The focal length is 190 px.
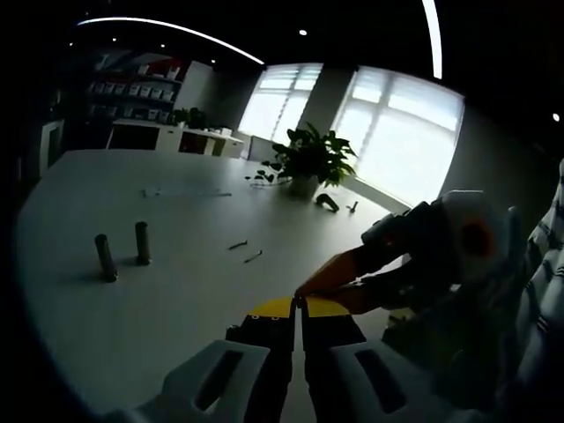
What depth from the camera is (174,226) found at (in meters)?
0.327

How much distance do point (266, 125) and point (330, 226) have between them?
135.78 inches

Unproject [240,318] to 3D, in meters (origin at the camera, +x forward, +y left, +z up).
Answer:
(0.214, 0.074, -0.137)

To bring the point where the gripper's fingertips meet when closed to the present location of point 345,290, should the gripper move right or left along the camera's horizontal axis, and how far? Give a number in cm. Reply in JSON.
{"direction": "right", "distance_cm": 3.0}

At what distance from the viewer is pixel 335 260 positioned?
0.123 m

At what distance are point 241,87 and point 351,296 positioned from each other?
17.549 ft

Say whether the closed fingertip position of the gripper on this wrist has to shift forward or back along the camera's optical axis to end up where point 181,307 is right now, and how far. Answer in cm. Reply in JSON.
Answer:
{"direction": "forward", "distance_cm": 7.0}

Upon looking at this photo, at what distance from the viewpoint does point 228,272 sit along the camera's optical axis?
0.285 m

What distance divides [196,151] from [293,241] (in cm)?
380.2

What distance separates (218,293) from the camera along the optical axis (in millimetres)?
239

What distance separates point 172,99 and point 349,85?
426.6 cm

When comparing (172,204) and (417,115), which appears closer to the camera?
(172,204)

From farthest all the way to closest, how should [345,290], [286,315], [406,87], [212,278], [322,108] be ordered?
[322,108] → [406,87] → [212,278] → [345,290] → [286,315]

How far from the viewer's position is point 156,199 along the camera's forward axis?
14.85 inches

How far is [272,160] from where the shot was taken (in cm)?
185.7

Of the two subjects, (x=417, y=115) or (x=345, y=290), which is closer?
(x=345, y=290)

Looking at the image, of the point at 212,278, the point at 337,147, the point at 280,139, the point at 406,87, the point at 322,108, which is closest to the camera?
the point at 212,278

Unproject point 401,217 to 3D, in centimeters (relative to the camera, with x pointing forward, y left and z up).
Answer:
(12.9, -8.3, -0.1)

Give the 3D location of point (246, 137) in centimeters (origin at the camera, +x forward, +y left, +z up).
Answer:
(381.3, 109.6, 173.2)

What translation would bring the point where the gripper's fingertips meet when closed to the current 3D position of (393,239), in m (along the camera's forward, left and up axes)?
(0.009, -0.069, 0.041)

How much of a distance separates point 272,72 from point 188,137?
7.853 ft

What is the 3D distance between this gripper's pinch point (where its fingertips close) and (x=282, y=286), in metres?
0.202

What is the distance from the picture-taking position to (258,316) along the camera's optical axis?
8.4cm

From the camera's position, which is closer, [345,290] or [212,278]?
[345,290]

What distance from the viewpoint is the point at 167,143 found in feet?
6.954

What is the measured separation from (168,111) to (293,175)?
487.9cm

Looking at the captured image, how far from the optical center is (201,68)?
3456 millimetres
